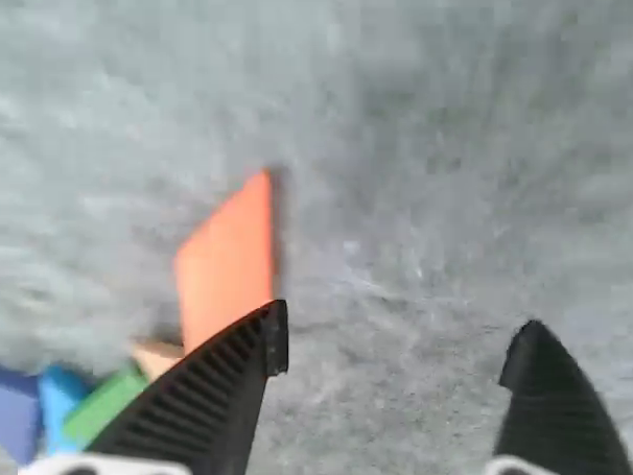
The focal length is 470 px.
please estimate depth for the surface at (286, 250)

about 149 millimeters

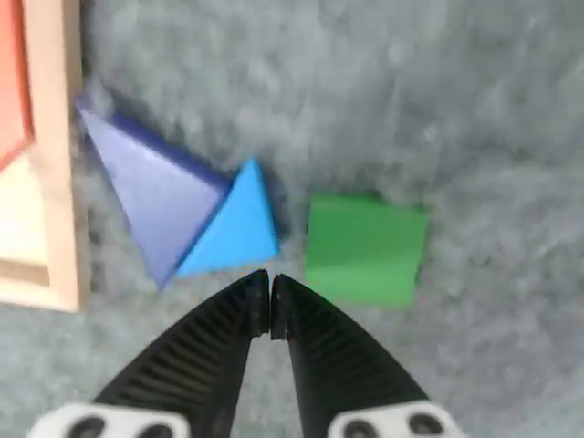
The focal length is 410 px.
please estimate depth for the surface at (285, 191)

about 135 millimeters

